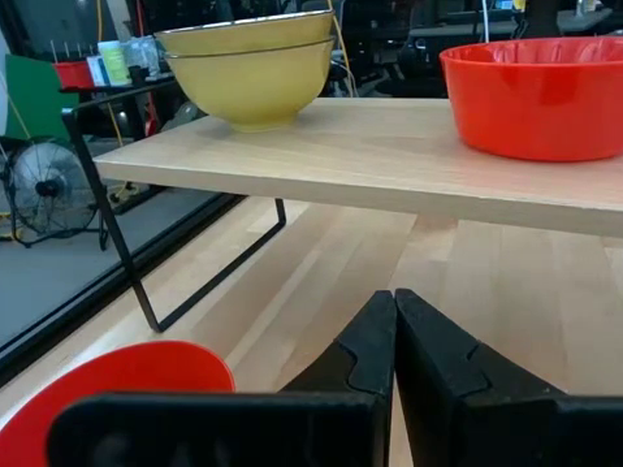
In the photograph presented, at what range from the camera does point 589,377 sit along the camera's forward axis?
0.849 feet

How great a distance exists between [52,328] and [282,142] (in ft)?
0.834

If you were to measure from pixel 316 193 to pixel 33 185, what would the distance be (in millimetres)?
3251

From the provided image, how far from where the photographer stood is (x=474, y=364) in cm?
6.4

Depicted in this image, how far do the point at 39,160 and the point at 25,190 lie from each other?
254 millimetres

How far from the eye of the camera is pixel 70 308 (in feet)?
1.239

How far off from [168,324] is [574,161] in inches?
12.62

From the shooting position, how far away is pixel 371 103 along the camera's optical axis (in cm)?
36.4

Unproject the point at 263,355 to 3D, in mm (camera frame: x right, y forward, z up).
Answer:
(-35, 315, -91)

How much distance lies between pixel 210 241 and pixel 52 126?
383.4 cm

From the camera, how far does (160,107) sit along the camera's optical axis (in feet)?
15.439

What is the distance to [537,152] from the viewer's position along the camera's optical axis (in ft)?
0.626

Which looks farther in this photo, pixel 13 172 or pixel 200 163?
pixel 13 172

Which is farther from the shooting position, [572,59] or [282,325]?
[282,325]

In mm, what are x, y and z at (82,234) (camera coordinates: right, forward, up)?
(-1506, 2905, -9)

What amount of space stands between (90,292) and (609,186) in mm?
407

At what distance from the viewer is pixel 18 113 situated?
3.809 m

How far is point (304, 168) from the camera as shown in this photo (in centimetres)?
22.3

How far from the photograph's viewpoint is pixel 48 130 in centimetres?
367.7

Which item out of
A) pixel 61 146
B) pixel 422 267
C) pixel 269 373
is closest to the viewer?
pixel 269 373

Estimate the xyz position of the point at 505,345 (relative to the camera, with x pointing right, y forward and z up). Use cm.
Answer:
(14.2, 29.6, -8.2)

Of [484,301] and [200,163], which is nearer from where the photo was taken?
[200,163]

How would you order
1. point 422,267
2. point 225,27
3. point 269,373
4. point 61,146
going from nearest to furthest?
point 225,27, point 269,373, point 422,267, point 61,146
